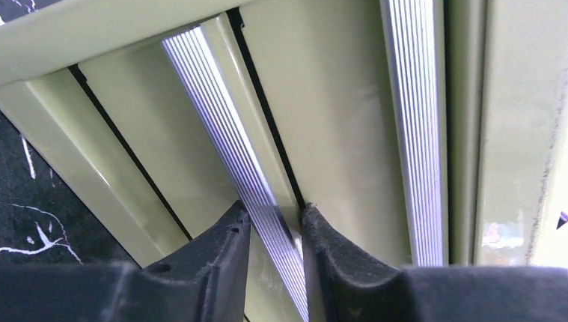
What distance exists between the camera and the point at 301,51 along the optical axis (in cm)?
10.6

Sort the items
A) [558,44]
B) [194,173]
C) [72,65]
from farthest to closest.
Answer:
1. [194,173]
2. [72,65]
3. [558,44]

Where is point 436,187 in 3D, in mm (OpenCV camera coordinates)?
(56, 10, 118)

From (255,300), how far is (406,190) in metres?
0.105

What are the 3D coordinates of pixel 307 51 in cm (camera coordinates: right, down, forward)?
(0.7, -3.6, 10.6)

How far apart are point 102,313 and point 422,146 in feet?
0.340

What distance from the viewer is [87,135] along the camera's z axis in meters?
0.118

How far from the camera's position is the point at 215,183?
14.0 cm

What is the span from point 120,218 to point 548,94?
0.510ft

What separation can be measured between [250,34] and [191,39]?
0.061ft

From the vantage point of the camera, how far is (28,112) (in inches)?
4.15

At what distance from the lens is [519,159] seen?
10.5 centimetres

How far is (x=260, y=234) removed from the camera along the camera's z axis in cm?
14.3

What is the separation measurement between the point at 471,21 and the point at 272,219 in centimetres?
9.7

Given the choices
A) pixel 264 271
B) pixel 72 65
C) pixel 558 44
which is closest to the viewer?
pixel 558 44

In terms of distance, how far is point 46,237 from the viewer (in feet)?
0.361

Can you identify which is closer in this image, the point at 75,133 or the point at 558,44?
the point at 558,44

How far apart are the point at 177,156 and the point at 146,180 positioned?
22 mm

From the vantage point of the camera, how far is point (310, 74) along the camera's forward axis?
0.110 metres

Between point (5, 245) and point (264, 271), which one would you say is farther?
point (264, 271)

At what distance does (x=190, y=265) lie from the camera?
0.242 feet

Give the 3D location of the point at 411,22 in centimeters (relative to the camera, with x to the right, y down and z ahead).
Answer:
(3.5, -3.8, 8.9)

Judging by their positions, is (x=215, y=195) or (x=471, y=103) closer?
(x=471, y=103)
